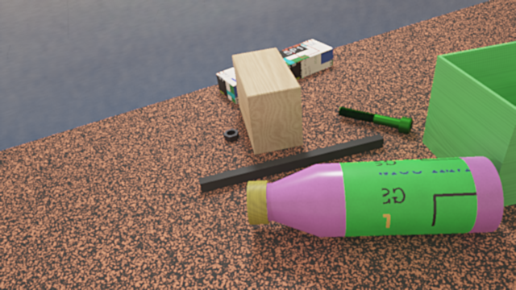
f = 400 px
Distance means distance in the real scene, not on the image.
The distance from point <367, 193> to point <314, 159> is 0.096 meters.
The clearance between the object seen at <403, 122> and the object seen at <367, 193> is 0.077 meters.
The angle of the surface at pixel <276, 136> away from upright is 0 deg.
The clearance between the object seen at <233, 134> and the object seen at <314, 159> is 0.052 meters.
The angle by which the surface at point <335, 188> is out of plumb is 62 deg.
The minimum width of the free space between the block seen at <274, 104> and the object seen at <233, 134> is 0.009 meters.
